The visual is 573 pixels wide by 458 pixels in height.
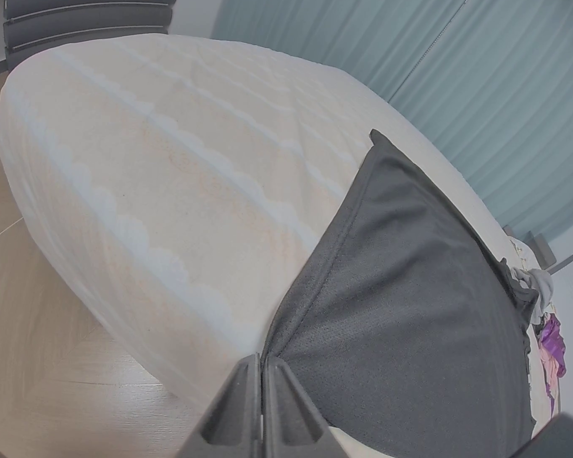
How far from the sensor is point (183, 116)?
0.524 ft

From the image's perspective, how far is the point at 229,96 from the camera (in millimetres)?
218

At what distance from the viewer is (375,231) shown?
7.13 inches

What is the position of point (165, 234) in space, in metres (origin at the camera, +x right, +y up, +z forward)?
(-0.063, -0.002, 0.104)

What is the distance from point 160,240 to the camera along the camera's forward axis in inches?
3.99

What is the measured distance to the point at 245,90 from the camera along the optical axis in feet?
0.814

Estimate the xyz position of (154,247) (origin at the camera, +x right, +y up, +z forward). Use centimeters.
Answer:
(-6.8, -0.9, 9.9)

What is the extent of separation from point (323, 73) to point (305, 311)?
80.9 cm

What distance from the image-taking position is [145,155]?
122 millimetres

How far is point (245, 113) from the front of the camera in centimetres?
20.7

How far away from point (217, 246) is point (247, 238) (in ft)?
0.060

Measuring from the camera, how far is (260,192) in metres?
0.148

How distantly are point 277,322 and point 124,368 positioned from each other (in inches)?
17.94

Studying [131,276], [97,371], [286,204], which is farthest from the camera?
[97,371]

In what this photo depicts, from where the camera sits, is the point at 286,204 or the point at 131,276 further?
the point at 286,204

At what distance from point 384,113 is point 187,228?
0.818m

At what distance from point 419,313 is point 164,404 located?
19.28 inches

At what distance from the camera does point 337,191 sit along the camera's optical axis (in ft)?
0.652

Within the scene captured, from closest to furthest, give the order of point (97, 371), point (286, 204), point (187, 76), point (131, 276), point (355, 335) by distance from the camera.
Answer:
1. point (131, 276)
2. point (355, 335)
3. point (286, 204)
4. point (187, 76)
5. point (97, 371)

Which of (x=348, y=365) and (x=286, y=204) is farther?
(x=286, y=204)

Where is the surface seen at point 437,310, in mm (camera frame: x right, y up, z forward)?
(136, -68, 165)

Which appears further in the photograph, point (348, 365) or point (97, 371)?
point (97, 371)

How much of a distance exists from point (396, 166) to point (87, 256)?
36.0 centimetres
